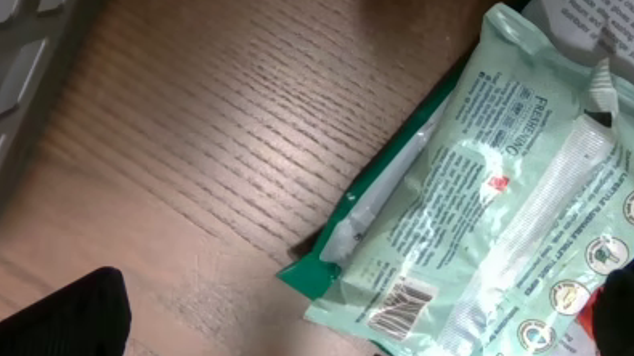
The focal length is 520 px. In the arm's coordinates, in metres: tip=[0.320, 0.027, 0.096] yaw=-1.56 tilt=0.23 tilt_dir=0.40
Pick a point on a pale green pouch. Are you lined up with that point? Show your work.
Pale green pouch: at (554, 164)
Where the gripper would land: (380, 134)
Error right in the picture: about 0.055 m
Error up in the picture: about 0.002 m
Picture right, in the arm's axes = (cos(yaw), sin(yaw)) = (cos(-1.56), sin(-1.56)) = (0.011, -1.000)
Picture up, in the arm's axes = (-sin(yaw), cos(yaw)) = (1.000, 0.011)
Move = error right * picture right + error up * picture up = 0.055 * (0.011, -1.000) + 0.002 * (1.000, 0.011) = (0.003, -0.055) m
New position = tip + move = (0.320, 0.027) + (0.003, -0.055) = (0.323, -0.028) m
Length of the move = sqrt(0.003^2 + (-0.055)^2) = 0.055 m
Lined up (within 0.02 m)? 0.055 >= 0.02, so no
